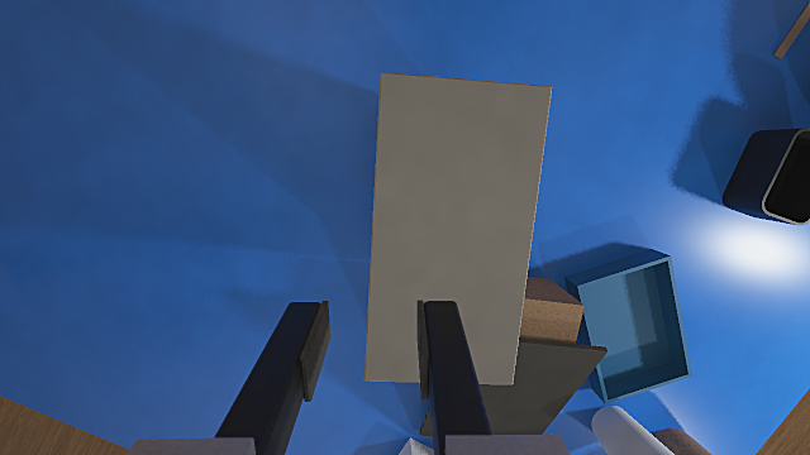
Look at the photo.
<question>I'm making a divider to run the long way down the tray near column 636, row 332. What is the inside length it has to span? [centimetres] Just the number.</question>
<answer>15.0</answer>
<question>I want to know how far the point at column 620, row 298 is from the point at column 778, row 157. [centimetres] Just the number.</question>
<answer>21.8</answer>
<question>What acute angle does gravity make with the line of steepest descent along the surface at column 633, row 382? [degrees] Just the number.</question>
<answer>1</answer>
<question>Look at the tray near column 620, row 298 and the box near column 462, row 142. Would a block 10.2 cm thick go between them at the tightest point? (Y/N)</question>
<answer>Y</answer>
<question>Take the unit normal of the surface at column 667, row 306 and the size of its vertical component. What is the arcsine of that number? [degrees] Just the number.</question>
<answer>1</answer>
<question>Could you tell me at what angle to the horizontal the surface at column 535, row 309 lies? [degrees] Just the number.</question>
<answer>0</answer>
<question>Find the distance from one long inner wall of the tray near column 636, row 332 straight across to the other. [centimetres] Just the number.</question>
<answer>10.2</answer>
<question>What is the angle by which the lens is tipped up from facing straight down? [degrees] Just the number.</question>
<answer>12</answer>
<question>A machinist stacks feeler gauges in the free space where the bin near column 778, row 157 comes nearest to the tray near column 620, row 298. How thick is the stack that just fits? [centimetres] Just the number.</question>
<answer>9.8</answer>
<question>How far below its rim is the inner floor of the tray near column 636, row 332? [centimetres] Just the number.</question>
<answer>2.8</answer>
